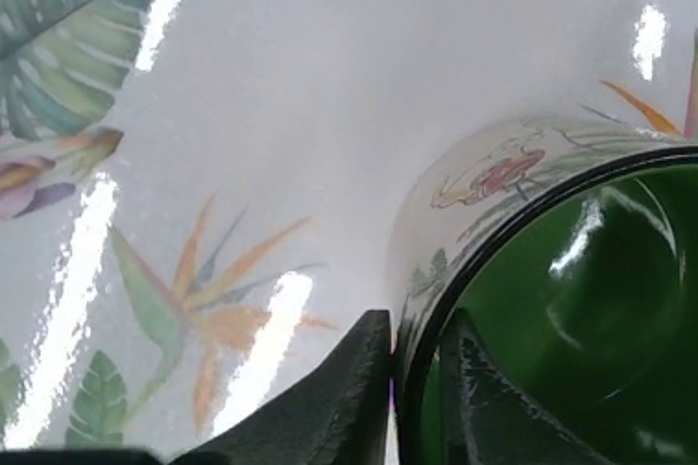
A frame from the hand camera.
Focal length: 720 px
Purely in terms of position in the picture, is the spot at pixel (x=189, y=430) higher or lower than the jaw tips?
The spot at pixel (x=189, y=430) is lower in the picture.
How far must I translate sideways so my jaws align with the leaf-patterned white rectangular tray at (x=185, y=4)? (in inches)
From here, 2.8 inches to the left.
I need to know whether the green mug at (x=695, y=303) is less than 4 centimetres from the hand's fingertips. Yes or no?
No
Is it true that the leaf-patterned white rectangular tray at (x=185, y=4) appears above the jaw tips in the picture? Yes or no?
Yes.
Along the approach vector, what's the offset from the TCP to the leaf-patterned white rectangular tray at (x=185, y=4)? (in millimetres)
108 millimetres ahead.
